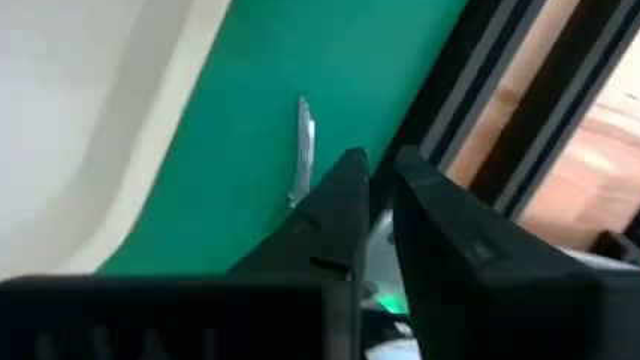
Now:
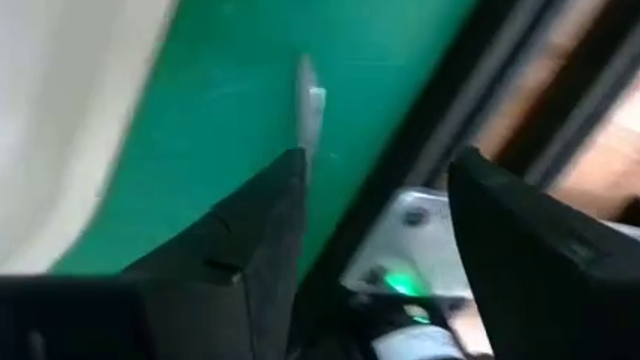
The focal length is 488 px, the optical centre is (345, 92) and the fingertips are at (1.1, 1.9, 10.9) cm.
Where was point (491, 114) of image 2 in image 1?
[458, 148]
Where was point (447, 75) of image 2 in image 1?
[419, 114]
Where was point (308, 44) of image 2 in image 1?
[306, 90]
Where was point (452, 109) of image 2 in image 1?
[423, 142]
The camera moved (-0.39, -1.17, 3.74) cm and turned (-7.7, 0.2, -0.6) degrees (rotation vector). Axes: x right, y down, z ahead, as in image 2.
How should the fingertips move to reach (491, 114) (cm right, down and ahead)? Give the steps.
Match in image 1: (458, 148)
Lens distortion: small
Without the rotation = (458, 148) rotated by (7.7, -0.2, 0.6) degrees = (455, 83)
Disparity in x = 455 − 491 = -36 px
Pixels from centre = 455 − 345 = 110 px
Depth = (focal length × move right − pixels from centre × move ahead) ÷ disparity = (488 × (-0.39) − 110 × 3.74) ÷ (-36) = (-190.32 − 411.4) ÷ (-36) = -601.72 ÷ (-36) = 16.7 cm
Right of the camera = (x − centre x) × depth ÷ focal length = (491 − 345) × 16.7 ÷ 488 = 5.0 cm
Down from the camera = (y − centre y) × depth ÷ focal length = (114 − 92) × 16.7 ÷ 488 = 0.8 cm
From the fingertips = (right, down, depth) − fingertips = (5.0, 0.8, 16.7) − (1.1, 1.9, 10.9) = (3.9, -1.1, 5.8) cm
Between the fingers? no
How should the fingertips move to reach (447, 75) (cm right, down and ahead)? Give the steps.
Match in image 1: (419, 114)
Lens distortion: small
Without the rotation = (419, 114) rotated by (7.7, -0.2, 0.6) degrees = (418, 49)
Disparity in x = 418 − 447 = -29 px
Pixels from centre = 418 − 345 = 73 px
Depth = (focal length × move right − pixels from centre × move ahead) ÷ disparity = (488 × (-0.39) − 73 × 3.74) ÷ (-29) = (-190.32 − 273.02) ÷ (-29) = -463.34 ÷ (-29) = 16.0 cm
Right of the camera = (x − centre x) × depth ÷ focal length = (447 − 345) × 16.0 ÷ 488 = 3.3 cm
Down from the camera = (y − centre y) × depth ÷ focal length = (75 − 92) × 16.0 ÷ 488 = -0.6 cm
From the fingertips = (right, down, depth) − fingertips = (3.3, -0.6, 16.0) − (1.1, 1.9, 10.9) = (2.2, -2.5, 5.1) cm
Between the fingers? no
